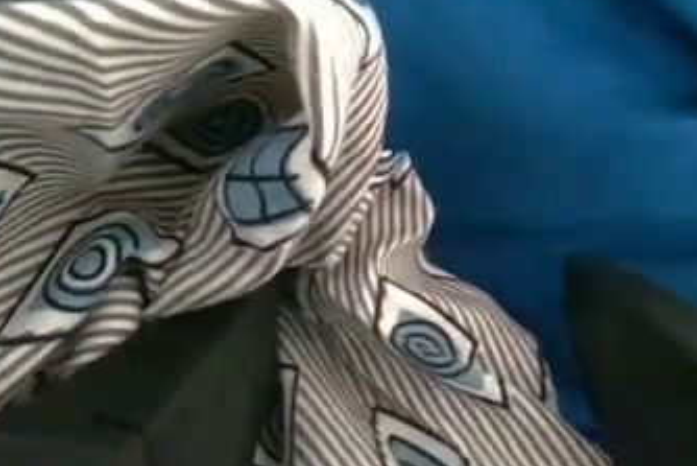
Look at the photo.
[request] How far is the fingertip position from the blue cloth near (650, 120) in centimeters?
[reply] 4.6 centimeters
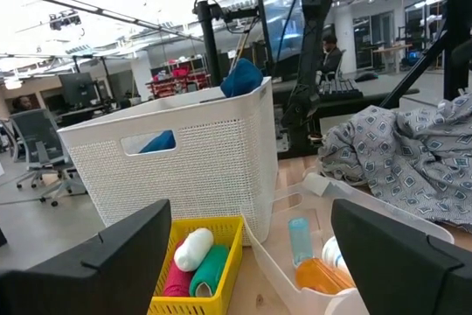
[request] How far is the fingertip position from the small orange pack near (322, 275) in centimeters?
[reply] 20.4 centimeters
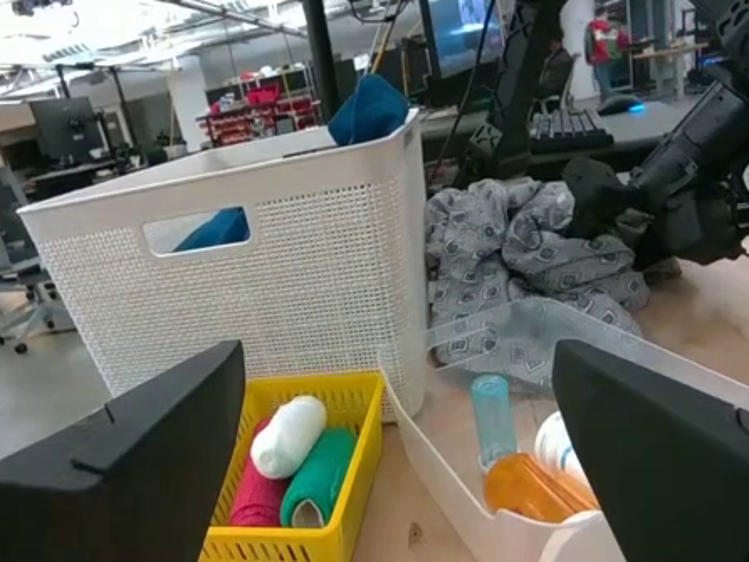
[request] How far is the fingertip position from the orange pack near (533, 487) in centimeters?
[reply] 20.4 centimeters
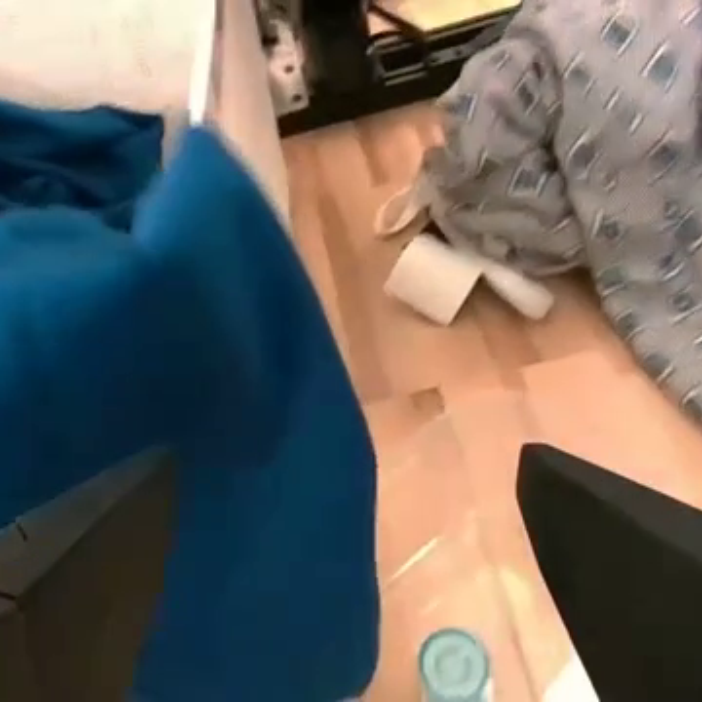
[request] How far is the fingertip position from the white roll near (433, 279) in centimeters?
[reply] 27.3 centimeters
